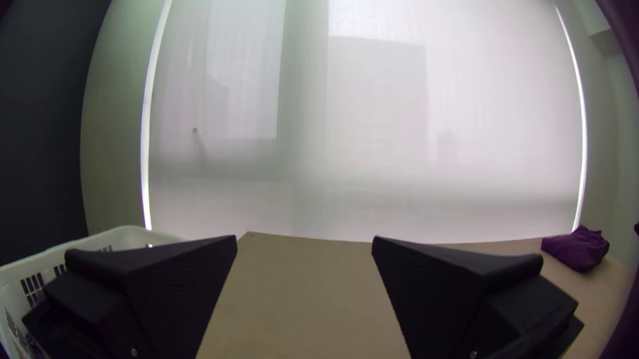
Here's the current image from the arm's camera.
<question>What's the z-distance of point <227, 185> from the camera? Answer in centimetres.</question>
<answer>about 62.8 cm</answer>
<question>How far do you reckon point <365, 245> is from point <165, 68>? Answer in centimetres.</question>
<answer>about 82.5 cm</answer>
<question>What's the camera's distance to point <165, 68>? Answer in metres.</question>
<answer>about 0.603 m</answer>
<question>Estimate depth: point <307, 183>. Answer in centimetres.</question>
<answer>about 59.8 cm</answer>
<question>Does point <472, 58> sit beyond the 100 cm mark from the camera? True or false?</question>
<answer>false</answer>
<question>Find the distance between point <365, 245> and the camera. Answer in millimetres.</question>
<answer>about 531 mm</answer>
